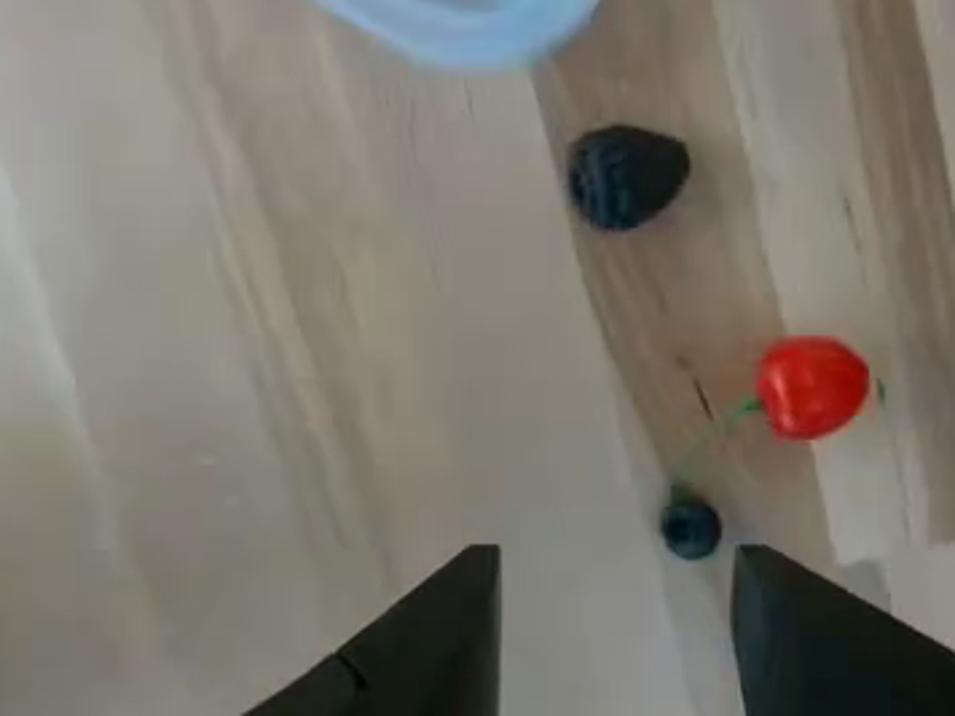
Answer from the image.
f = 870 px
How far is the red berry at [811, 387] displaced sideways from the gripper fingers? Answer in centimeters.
4.6 cm right.
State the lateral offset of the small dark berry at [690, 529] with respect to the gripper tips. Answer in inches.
0.9 in right.
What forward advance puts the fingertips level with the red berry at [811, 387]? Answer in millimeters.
88 mm.
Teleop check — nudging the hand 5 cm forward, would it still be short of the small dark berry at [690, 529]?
Yes.
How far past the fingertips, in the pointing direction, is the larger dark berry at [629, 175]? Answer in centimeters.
9.9 cm.
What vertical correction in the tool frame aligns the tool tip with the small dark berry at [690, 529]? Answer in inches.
1.4 in down.
